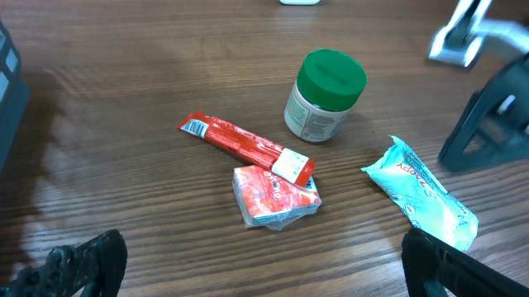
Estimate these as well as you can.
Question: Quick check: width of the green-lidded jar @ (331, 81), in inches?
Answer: 2.4 inches

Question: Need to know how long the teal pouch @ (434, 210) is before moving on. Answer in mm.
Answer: 123 millimetres

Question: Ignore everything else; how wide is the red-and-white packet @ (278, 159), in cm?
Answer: 2.5 centimetres

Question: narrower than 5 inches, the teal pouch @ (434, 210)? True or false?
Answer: true

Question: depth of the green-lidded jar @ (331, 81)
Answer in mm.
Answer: 255 millimetres

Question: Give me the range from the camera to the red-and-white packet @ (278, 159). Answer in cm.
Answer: 25.2 centimetres

